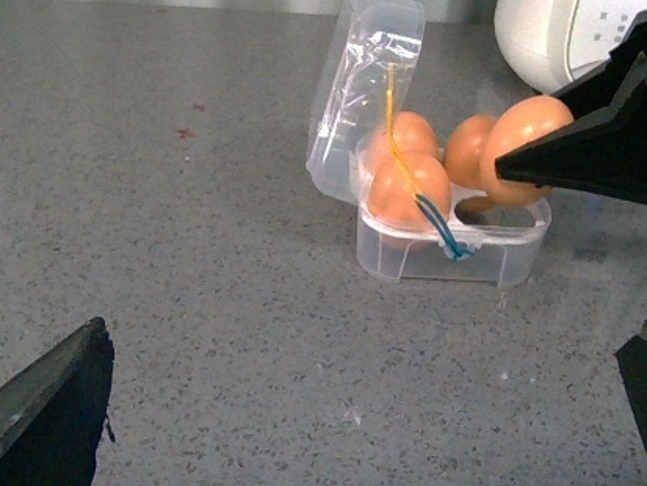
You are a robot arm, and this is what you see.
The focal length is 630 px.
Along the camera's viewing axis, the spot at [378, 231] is 316 millimeters out.
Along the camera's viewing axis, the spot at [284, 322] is 303 millimeters out.
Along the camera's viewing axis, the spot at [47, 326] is 291 millimeters out.
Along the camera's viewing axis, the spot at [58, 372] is 84 millimeters out.
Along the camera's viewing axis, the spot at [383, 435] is 255 millimeters out.
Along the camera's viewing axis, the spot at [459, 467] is 245 millimeters out.
